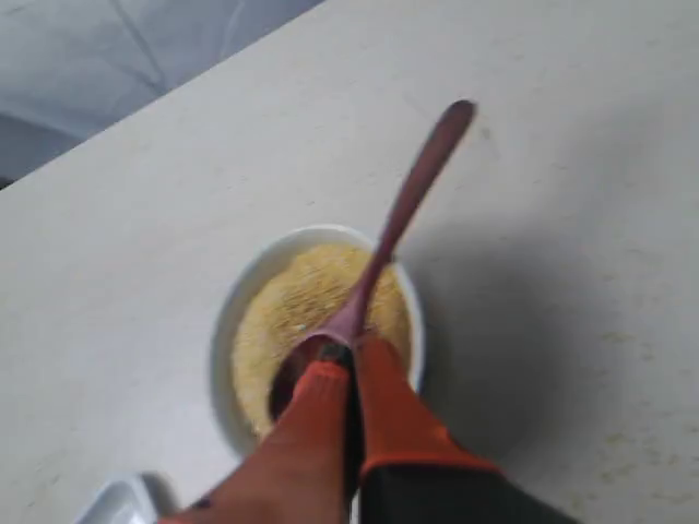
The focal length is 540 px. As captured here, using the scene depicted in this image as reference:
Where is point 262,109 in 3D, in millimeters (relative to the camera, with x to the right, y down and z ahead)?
(-66, -101, 419)

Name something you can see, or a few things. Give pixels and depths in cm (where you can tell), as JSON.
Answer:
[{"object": "bowl", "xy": [223, 338], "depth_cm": 28.9}, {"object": "grain", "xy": [296, 300], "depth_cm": 27.5}, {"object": "spoon", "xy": [410, 202]}]

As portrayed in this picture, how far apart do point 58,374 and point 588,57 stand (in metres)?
0.458

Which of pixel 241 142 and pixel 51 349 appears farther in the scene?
pixel 51 349

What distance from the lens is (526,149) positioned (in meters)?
0.282

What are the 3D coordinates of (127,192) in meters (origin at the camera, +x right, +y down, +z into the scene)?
(-0.201, -0.043, 0.492)

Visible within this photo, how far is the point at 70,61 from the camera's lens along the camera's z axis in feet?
2.104

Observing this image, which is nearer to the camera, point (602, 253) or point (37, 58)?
point (602, 253)

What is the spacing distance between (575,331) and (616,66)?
13.5cm

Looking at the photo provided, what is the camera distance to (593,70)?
276mm

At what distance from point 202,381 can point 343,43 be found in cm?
25.7

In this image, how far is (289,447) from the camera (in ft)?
0.252

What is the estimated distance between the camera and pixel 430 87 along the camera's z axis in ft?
1.090

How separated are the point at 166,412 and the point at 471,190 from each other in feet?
0.824

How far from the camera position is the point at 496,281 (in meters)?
0.267

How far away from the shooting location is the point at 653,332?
0.223 meters

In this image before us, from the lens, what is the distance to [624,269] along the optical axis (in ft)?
0.778

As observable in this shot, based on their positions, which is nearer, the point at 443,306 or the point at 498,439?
the point at 498,439
